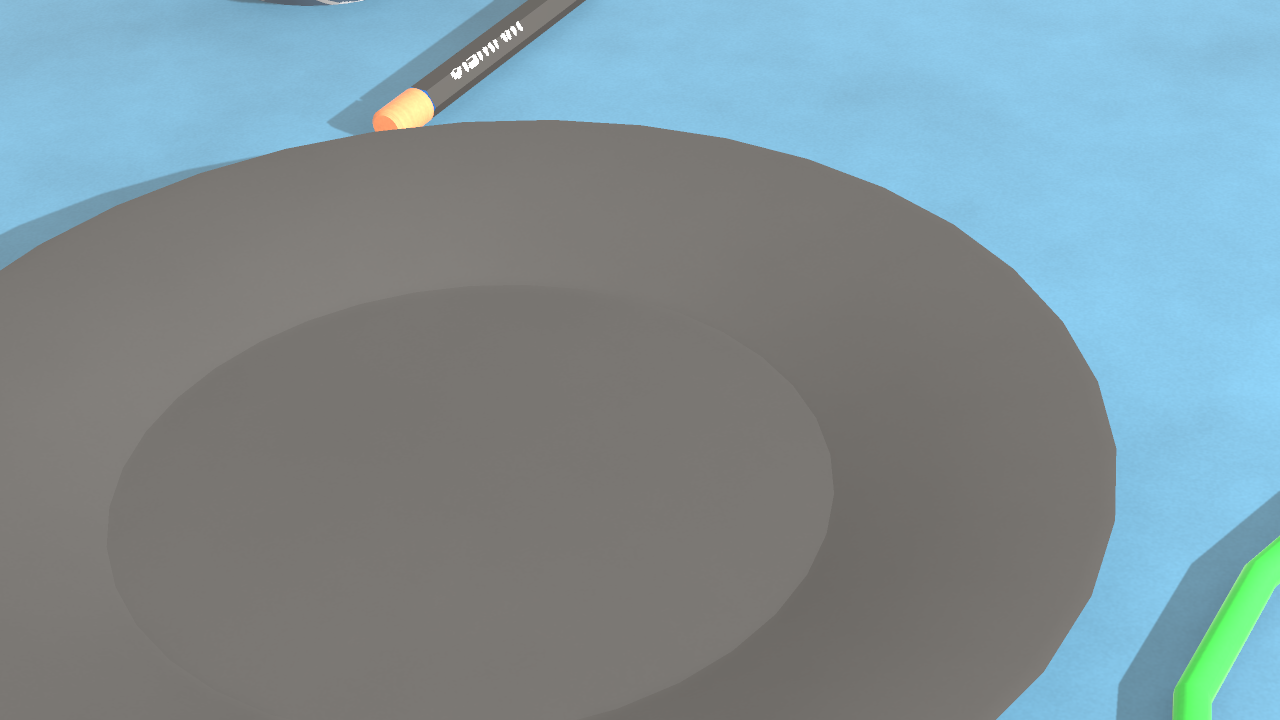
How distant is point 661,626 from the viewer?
37.3 centimetres

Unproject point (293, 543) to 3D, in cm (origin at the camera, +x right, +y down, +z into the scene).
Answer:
(-6.4, 3.4, 39.5)

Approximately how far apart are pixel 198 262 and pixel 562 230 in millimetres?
79

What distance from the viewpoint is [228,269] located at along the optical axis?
0.46 m

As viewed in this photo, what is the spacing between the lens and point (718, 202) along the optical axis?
0.47 m

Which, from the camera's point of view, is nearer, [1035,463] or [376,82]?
[1035,463]

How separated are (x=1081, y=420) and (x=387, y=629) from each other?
0.13 metres

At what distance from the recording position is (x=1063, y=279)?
46.6 cm

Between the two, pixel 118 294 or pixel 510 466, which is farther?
pixel 118 294

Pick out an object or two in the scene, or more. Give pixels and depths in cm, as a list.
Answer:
- plate (536,443): 41.7 cm

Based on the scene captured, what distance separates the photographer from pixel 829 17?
22.64 inches

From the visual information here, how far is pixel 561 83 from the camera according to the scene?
0.55 metres

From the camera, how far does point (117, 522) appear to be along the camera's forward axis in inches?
15.83

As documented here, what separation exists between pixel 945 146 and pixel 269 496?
7.72 inches

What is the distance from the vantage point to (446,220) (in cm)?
47.6

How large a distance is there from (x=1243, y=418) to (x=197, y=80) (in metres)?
0.28

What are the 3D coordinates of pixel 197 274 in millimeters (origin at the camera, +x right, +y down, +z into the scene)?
(-95, -18, 460)

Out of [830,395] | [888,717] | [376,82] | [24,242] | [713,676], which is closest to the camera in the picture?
[888,717]
